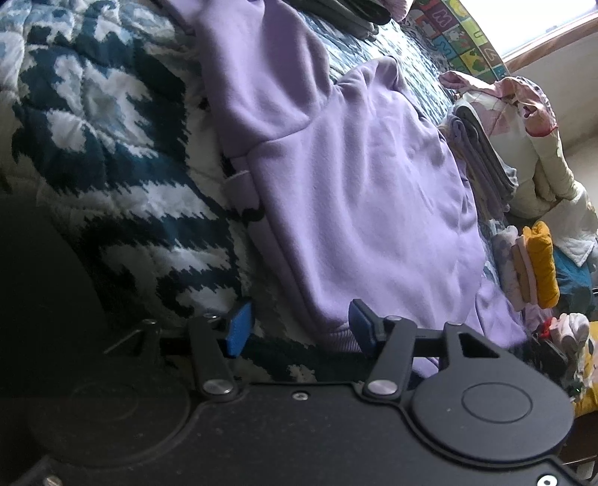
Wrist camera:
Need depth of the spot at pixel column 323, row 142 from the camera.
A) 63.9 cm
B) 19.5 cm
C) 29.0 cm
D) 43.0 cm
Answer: B
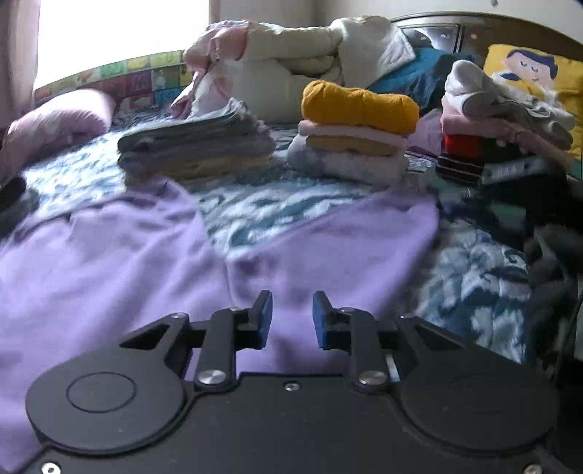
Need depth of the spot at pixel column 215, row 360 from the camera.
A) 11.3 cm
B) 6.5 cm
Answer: B
